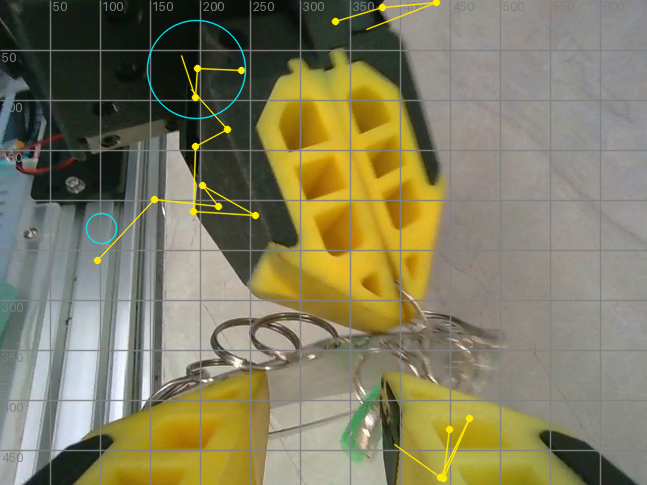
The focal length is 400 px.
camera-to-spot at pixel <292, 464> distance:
23.5 centimeters
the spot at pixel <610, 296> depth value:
30.3 centimeters
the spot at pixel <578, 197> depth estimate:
35.1 centimeters
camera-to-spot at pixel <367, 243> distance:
8.9 centimeters
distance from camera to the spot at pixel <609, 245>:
32.7 centimeters
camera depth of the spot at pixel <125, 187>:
33.0 centimeters
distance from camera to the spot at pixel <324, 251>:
8.3 centimeters
